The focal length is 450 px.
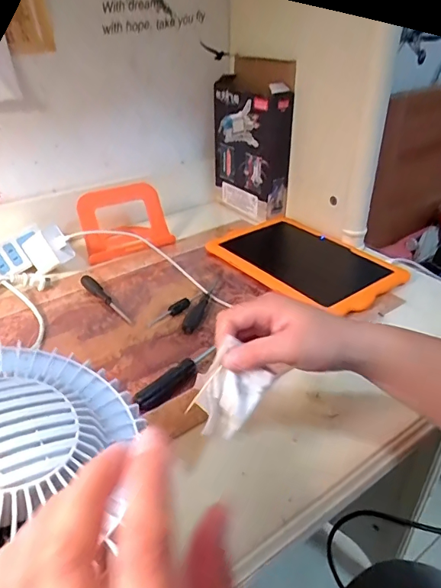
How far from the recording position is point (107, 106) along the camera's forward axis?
719 mm

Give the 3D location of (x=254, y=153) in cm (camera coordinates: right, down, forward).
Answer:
(5.9, -24.5, 78.3)

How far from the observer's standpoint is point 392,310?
0.599 metres

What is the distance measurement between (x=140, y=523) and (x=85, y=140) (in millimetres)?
692

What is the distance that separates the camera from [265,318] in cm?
34.6

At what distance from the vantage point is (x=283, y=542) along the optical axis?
13.42 inches

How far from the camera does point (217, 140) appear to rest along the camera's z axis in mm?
844

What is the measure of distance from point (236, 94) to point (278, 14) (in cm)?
13.8

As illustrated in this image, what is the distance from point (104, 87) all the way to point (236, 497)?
629 mm

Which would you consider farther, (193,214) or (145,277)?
(193,214)

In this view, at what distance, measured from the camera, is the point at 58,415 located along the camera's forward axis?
243 millimetres

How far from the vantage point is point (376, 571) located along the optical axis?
542 millimetres

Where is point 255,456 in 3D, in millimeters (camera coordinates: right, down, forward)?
(31, 144, 397)

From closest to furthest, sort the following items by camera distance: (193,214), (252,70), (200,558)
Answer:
(200,558) → (252,70) → (193,214)

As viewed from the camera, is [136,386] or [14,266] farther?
[14,266]

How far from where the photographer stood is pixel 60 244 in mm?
631

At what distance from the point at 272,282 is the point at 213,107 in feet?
1.221

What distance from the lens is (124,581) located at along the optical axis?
0.132 meters

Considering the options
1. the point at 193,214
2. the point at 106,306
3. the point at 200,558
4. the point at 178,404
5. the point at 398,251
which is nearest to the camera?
the point at 200,558

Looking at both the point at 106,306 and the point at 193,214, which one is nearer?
the point at 106,306

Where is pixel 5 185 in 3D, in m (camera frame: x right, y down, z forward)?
(-0.328, -0.166, 0.683)

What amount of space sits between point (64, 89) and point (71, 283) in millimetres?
288

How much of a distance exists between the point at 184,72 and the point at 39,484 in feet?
2.324
